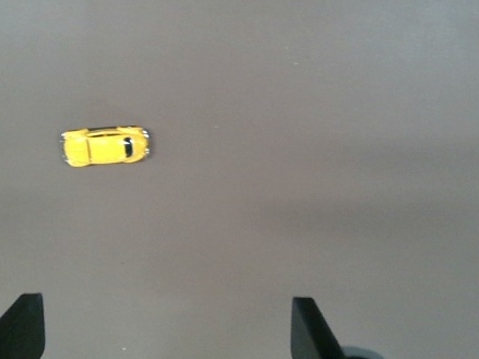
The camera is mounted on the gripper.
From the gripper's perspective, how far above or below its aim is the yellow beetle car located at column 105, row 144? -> Up 2.8 cm
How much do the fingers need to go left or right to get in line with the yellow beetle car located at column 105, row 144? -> Left 10.0 cm
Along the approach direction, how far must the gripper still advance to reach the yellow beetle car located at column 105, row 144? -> Approx. 35.9 cm
